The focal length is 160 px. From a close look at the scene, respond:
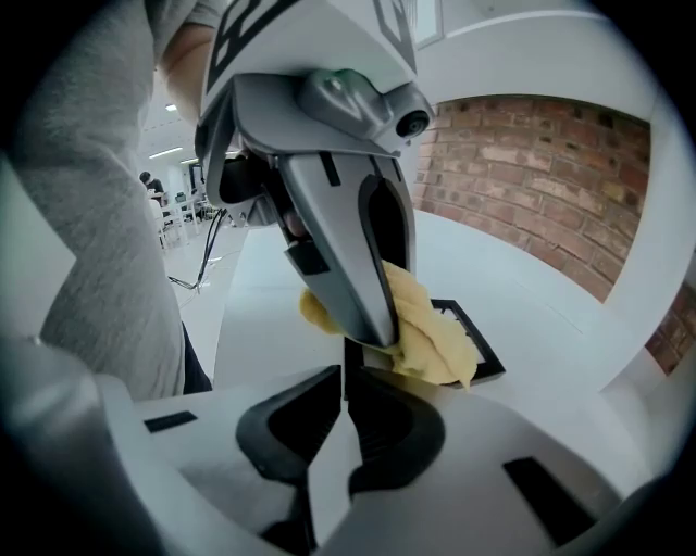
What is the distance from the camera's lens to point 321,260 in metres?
0.073

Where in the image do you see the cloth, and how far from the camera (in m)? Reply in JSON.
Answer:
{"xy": [435, 337], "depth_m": 0.098}

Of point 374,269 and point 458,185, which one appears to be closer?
point 374,269

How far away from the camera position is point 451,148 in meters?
0.439

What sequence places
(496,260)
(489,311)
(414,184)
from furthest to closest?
(414,184) > (496,260) > (489,311)

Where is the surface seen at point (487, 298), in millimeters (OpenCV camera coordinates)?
(245, 26, 237)

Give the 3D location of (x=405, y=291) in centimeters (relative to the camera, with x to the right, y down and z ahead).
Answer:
(3.8, 0.5, 10.5)

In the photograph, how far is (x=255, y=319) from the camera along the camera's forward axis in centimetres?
16.0

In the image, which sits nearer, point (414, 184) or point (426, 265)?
point (426, 265)

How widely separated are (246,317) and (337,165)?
171mm

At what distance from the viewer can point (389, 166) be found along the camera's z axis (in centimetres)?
9.9

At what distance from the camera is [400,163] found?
504 millimetres

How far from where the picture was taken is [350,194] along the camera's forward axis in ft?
0.225

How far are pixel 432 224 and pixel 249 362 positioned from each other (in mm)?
634

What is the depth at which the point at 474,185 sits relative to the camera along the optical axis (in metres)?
0.417

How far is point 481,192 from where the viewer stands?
0.406 m

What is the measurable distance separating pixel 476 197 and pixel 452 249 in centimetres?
23.7

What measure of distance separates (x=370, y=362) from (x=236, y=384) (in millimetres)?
111
